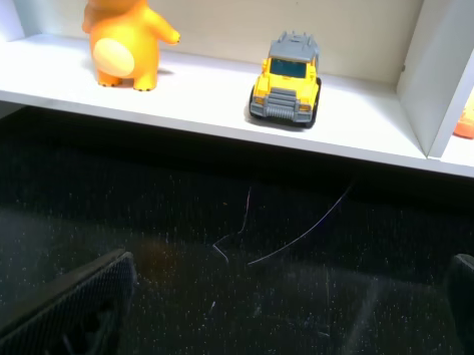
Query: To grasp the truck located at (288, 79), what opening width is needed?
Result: 0.054 m
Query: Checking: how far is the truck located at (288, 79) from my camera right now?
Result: 0.284 m
